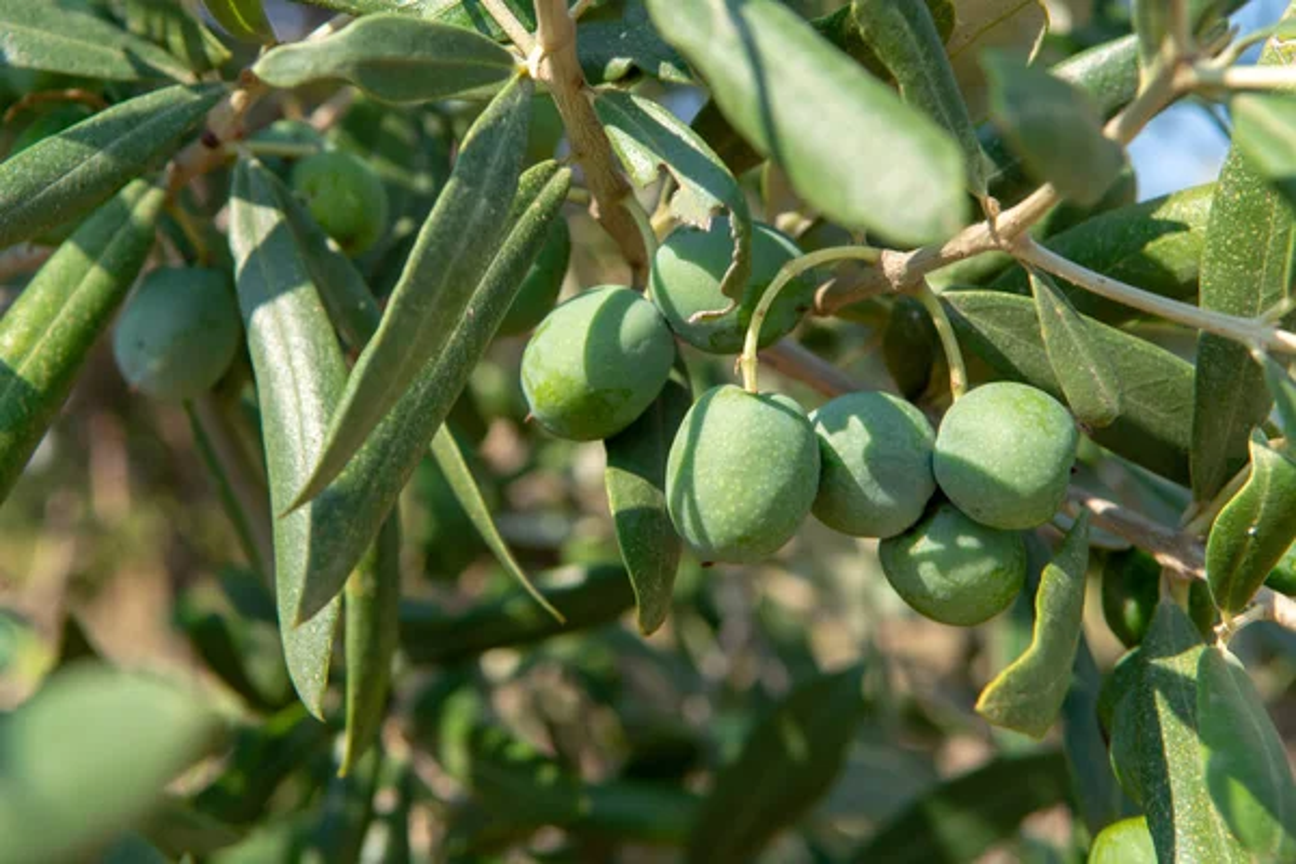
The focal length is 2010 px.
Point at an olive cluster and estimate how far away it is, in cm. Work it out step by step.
Location: (795, 450)
Opposite edges: (545, 320), (1042, 523)
Size in the image = √((1042 − 545)² + (523 − 320)²) = 537 px
Physical size ≈ 6.6 cm
Distance from the camera = focal length × physical size / size in the image = 2010 × 6.6 / 537 = 24.7 cm
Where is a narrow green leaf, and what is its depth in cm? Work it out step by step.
Location: (286, 407)
Opposite edges: (260, 165), (320, 713)
Size in the image = √((320 − 260)² + (713 − 165)²) = 551 px
Physical size ≈ 7.2 cm
Distance from the camera = focal length × physical size / size in the image = 2010 × 7.2 / 551 = 26.3 cm
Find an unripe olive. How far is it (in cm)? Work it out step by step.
Location: (741, 474)
Opposite edges: (720, 560), (761, 394)
Size in the image = √((761 − 720)² + (560 − 394)²) = 171 px
Physical size ≈ 2.0 cm
Distance from the camera = focal length × physical size / size in the image = 2010 × 2.0 / 171 = 23.5 cm
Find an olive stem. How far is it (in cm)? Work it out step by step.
Location: (778, 288)
Opposite edges: (739, 363), (837, 247)
Size in the image = √((837 − 739)² + (363 − 247)²) = 152 px
Physical size ≈ 1.9 cm
Distance from the camera = focal length × physical size / size in the image = 2010 × 1.9 / 152 = 25.1 cm
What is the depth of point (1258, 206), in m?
0.263
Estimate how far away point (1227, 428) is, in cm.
27.2
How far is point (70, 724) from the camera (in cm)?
15.6
